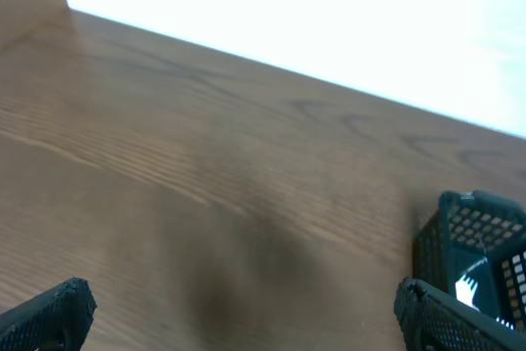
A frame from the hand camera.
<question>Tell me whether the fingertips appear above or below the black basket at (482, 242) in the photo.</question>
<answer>below</answer>
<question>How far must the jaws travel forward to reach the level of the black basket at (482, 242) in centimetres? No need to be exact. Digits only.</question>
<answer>26</answer>
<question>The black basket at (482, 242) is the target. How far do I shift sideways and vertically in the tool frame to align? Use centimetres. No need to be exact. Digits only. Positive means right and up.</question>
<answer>[+30, -18]</answer>
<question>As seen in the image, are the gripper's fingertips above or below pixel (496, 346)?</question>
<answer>above</answer>
